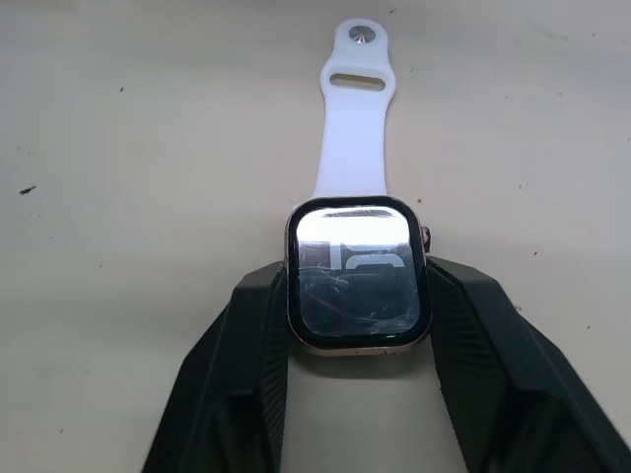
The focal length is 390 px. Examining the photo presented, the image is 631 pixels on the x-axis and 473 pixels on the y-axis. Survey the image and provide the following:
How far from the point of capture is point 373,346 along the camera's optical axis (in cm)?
8.5

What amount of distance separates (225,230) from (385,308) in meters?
0.050

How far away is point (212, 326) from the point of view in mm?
70

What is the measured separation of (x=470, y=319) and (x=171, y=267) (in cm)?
7.5

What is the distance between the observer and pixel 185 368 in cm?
6.3

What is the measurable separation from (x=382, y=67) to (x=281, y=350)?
0.113 metres

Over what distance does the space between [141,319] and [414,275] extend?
2.68 inches

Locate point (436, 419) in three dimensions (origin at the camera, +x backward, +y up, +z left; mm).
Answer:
(-90, -44, -29)

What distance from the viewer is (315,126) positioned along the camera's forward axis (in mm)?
130

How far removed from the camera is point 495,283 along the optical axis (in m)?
0.075

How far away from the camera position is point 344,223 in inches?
3.84

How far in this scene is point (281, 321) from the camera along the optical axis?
8.2cm

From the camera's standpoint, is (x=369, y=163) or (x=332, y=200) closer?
(x=332, y=200)

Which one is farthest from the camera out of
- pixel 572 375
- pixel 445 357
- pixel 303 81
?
pixel 303 81

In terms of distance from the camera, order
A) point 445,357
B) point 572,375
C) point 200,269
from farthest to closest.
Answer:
point 200,269, point 445,357, point 572,375

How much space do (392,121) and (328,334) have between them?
3.18 inches

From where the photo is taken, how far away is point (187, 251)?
0.106 meters

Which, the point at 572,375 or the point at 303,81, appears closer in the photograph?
the point at 572,375

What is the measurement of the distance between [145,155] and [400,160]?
0.265ft

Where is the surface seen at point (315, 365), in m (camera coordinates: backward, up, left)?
(-0.096, -0.033, -0.001)

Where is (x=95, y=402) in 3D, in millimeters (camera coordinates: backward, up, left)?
(-87, -39, 50)

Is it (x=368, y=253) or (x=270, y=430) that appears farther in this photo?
(x=368, y=253)

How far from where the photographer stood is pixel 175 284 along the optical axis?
10.2 cm
